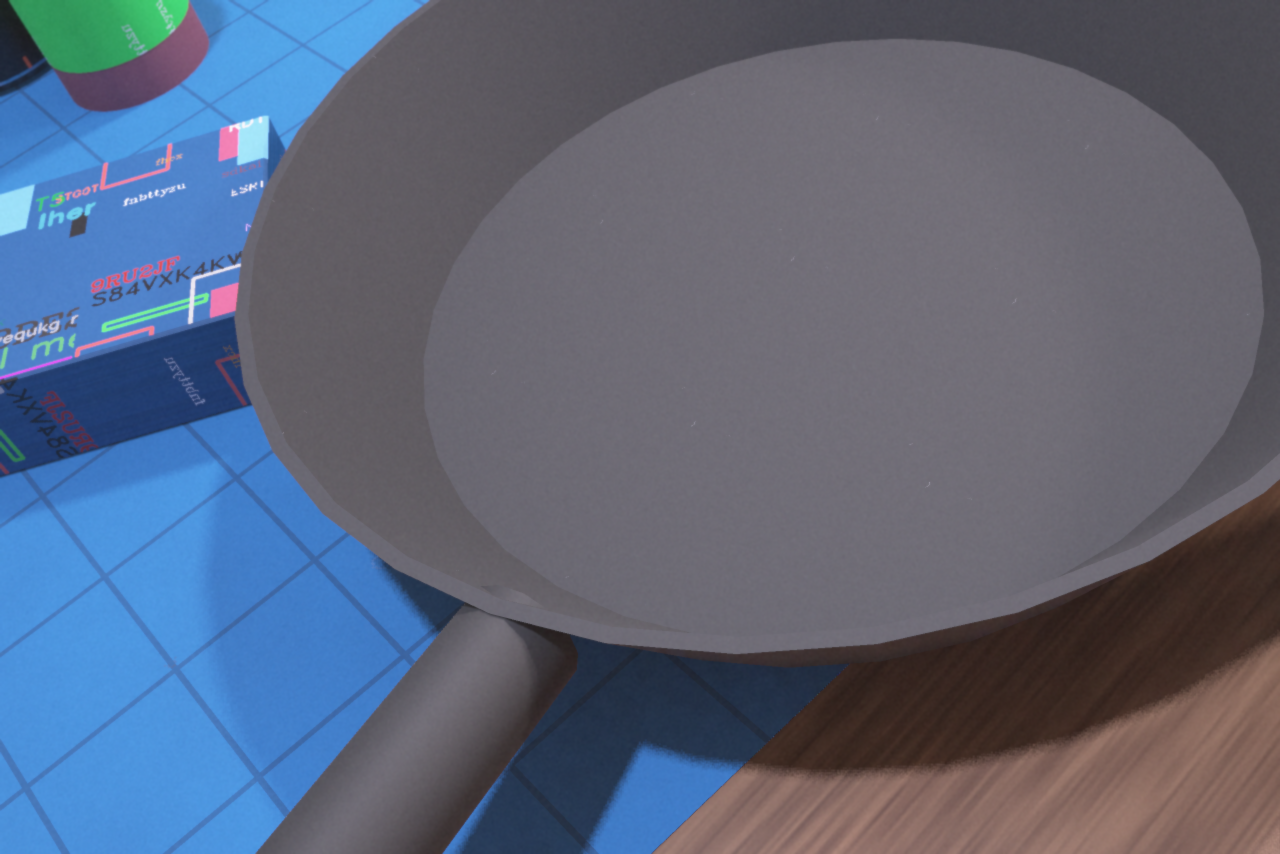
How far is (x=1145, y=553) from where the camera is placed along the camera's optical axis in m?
0.205

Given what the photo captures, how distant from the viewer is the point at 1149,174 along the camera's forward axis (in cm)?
31.5

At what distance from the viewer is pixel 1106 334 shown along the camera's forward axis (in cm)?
28.7

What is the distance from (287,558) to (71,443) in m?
0.073

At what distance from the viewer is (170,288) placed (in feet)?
1.071

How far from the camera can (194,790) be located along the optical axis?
0.269m

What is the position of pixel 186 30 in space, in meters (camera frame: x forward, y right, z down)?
(0.440, -0.143, -0.125)

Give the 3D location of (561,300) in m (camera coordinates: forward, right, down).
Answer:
(0.331, -0.019, -0.030)

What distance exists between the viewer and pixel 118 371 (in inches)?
12.67

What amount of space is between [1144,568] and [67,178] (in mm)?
283

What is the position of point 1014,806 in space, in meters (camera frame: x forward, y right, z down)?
(0.232, 0.062, 0.063)

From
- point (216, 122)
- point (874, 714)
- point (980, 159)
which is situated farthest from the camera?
point (216, 122)

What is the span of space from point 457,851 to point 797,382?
118 mm

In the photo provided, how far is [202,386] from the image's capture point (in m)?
0.329

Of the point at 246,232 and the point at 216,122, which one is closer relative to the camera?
the point at 246,232

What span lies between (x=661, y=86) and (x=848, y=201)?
7.4 centimetres

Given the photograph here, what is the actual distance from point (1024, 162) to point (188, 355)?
20.0cm

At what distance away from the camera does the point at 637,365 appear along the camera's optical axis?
1.021ft

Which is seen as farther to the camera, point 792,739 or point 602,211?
point 602,211

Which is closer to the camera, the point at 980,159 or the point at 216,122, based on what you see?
the point at 980,159

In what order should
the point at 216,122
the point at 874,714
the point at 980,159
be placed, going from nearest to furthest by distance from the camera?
the point at 874,714 < the point at 980,159 < the point at 216,122

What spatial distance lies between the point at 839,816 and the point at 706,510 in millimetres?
69

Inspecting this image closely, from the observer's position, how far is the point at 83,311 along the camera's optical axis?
0.328 meters
